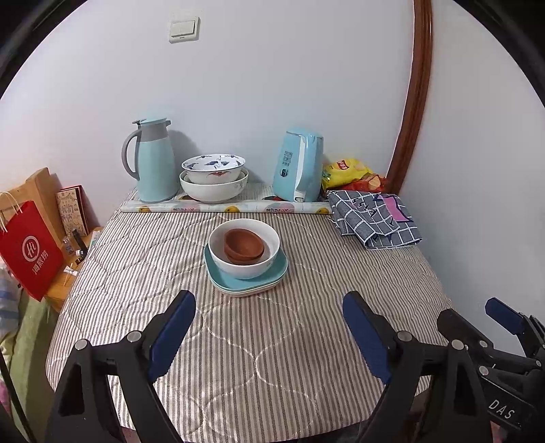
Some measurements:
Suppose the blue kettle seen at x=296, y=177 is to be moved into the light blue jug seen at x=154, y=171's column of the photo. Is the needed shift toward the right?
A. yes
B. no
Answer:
B. no
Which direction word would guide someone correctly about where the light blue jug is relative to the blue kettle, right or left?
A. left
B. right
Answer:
A. left
